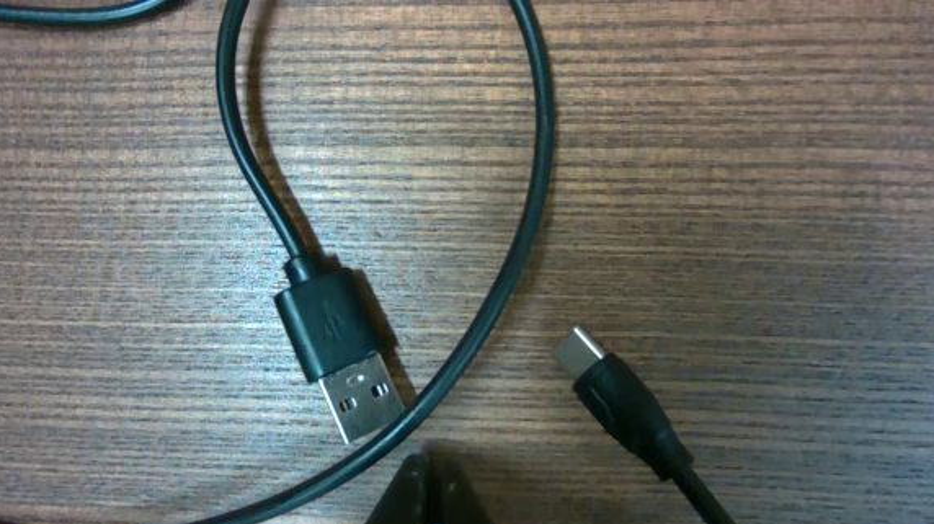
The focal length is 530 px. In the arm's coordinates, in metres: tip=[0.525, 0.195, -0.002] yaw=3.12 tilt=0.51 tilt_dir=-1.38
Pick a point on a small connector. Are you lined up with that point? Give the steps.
Small connector: pixel (324, 309)
Going straight down, the gripper lands at: (437, 471)
Offset right in the image ~ -0.020 m
Offset up in the image ~ 0.032 m
Image right, in the arm's axes = (cos(yaw), sin(yaw)) = (cos(3.12), sin(3.12)) = (-1.000, 0.022)
Image up, in the arm's axes = (-sin(yaw), cos(yaw)) = (-0.022, -1.000)
Move = offset right * image right + offset up * image up = -0.020 * (-1.000, 0.022) + 0.032 * (-0.022, -1.000) = (0.019, -0.032) m
Target = tip + move = (0.525, 0.195) + (0.019, -0.032) = (0.544, 0.163) m
Length of the move = sqrt(0.019**2 + (-0.032)**2) = 0.037 m
Lined up (within 0.02 m)? 0.037 >= 0.02, so no
